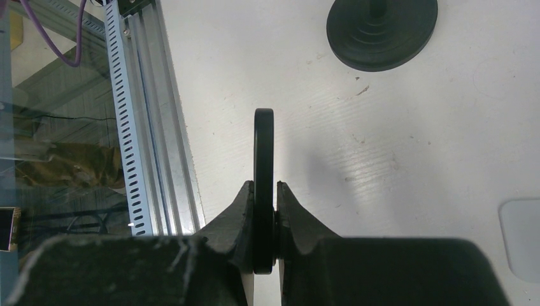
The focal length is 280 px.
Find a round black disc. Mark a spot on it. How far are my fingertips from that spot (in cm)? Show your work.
Where the fingertips would meet: pixel (268, 188), depth ≈ 14.9 cm
Round black disc: pixel (379, 30), depth ≈ 28.7 cm
Ahead = object depth − fingertip depth = 28.7 − 14.9 = 13.8 cm
Right of the fingertips ≈ 11.6 cm
Down from the fingertips ≈ -14.9 cm
Distance = √(ahead² + right² + down²) = √(13.8² + 11.6² + (-14.9)²) = 23.4 cm
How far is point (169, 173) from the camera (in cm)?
38.9
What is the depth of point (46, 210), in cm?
120.0
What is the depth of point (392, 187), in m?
0.275
